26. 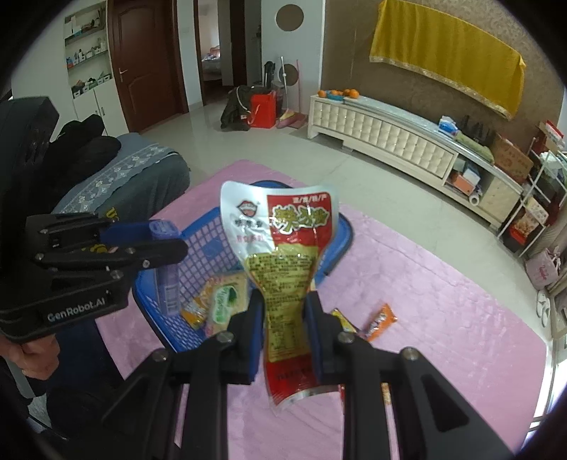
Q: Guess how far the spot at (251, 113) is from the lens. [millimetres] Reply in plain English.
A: From the lens, the spot at (251, 113) is about 1667mm away.
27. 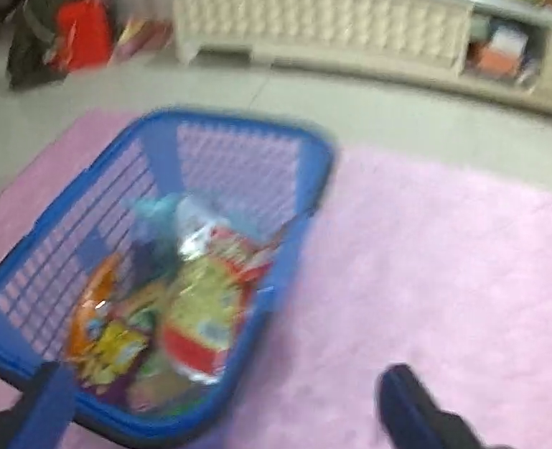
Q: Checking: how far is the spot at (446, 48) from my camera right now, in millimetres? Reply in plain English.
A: The camera sees the spot at (446, 48) at a depth of 1441mm.
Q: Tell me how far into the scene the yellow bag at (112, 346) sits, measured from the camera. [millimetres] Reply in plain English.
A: Seen from the camera, the yellow bag at (112, 346) lies at a depth of 301mm.
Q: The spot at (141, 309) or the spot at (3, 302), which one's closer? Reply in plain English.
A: In this photo, of the spot at (3, 302) and the spot at (141, 309), the one closer to the camera is the spot at (3, 302).
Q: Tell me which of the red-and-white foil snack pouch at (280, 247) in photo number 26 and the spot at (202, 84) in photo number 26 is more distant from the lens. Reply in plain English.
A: Between the red-and-white foil snack pouch at (280, 247) in photo number 26 and the spot at (202, 84) in photo number 26, the one lying at greater depth is the spot at (202, 84) in photo number 26.
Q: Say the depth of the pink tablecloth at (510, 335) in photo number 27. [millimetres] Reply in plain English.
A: Along the camera's viewing axis, the pink tablecloth at (510, 335) in photo number 27 is 351mm out.
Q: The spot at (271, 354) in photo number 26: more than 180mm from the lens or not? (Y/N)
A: N
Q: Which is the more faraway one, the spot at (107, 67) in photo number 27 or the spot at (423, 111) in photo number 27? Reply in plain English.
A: When the spot at (107, 67) in photo number 27 and the spot at (423, 111) in photo number 27 are compared by camera distance, the farther is the spot at (107, 67) in photo number 27.
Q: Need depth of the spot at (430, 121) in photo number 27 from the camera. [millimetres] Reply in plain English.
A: As far as I can tell, the spot at (430, 121) in photo number 27 is 1412mm from the camera.
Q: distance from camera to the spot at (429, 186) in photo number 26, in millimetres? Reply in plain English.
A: The range from the camera to the spot at (429, 186) in photo number 26 is 1304mm.
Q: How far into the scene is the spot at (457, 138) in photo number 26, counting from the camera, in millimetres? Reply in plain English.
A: The camera's distance to the spot at (457, 138) in photo number 26 comes out to 942mm.
